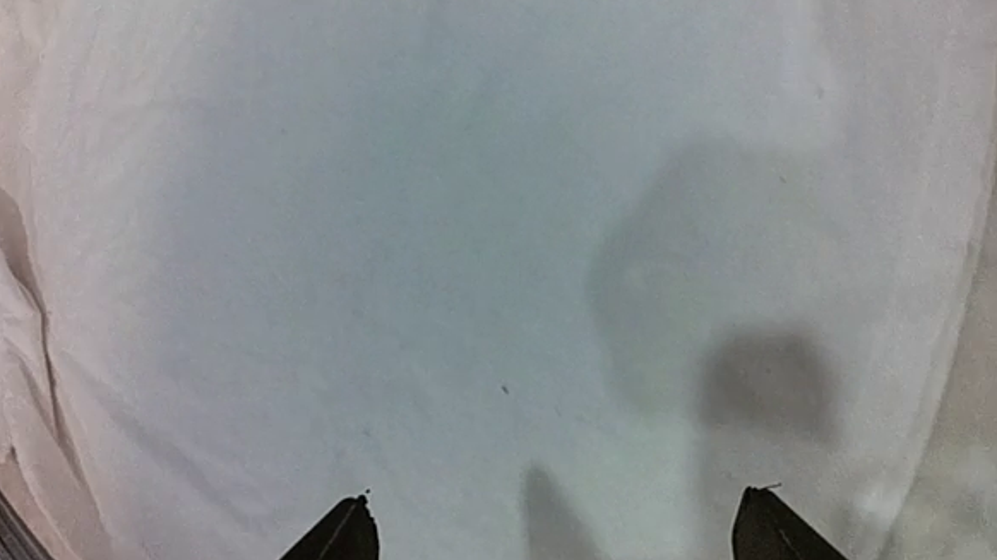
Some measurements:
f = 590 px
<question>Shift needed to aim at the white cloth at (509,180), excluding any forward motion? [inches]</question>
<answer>left: 0.5, up: 0.9</answer>
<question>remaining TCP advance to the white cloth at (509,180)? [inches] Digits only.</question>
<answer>4.5</answer>
